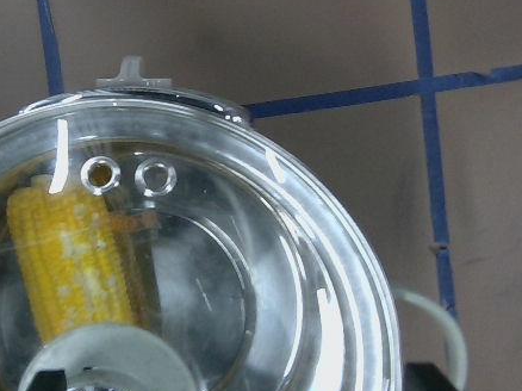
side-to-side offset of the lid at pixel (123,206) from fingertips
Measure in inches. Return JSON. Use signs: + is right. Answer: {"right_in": -1.9}
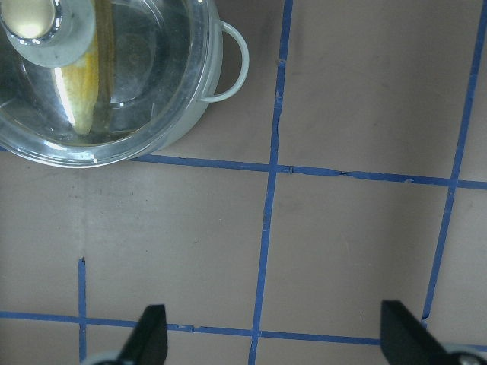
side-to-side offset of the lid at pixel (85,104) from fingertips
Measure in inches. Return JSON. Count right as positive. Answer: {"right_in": -6.6}
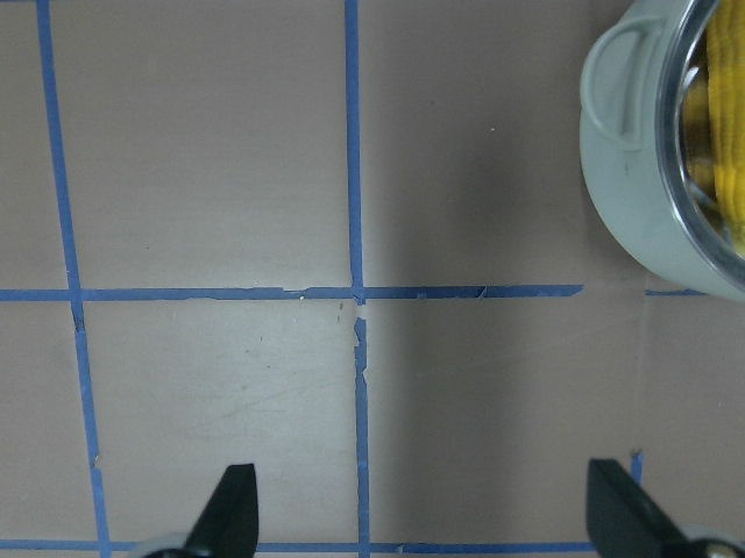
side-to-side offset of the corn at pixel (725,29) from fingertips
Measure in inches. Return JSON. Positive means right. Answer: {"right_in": 8.1}
